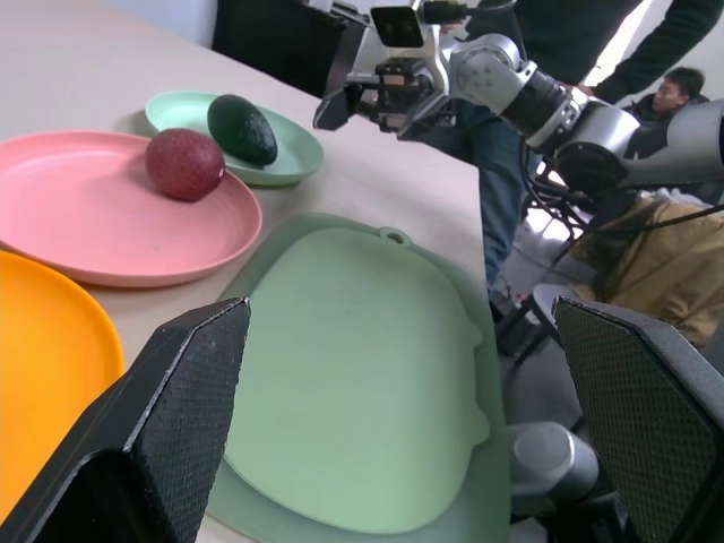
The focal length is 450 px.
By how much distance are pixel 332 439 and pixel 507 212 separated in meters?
0.839

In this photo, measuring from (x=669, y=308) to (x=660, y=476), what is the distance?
4.094 feet

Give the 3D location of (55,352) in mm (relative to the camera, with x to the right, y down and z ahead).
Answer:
(-152, 39, 219)

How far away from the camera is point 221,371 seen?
0.085 m

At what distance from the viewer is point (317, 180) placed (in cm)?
49.8

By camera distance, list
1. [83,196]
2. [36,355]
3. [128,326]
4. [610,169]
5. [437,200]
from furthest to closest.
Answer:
[437,200] → [610,169] → [83,196] → [128,326] → [36,355]

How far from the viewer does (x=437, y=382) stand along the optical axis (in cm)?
30.3

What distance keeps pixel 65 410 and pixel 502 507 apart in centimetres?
22.5

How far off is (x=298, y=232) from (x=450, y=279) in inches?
5.84

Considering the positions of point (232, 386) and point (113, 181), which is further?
point (113, 181)

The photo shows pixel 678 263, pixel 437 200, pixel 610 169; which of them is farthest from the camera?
pixel 678 263

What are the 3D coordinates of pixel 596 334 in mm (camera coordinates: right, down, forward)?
(44, 11, 83)

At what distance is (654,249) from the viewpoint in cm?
111.3

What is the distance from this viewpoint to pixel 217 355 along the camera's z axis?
0.084m

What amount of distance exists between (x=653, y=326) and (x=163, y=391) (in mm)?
78

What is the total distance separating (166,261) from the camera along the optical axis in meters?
0.303

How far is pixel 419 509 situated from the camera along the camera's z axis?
0.223 meters

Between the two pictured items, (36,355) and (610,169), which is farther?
(610,169)

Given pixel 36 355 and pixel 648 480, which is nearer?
pixel 648 480

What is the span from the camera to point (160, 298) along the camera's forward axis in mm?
277

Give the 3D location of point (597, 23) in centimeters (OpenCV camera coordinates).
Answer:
(49.7, -53.0, 92.5)

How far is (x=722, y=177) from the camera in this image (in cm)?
36.2

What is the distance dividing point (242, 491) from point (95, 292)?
0.149 metres
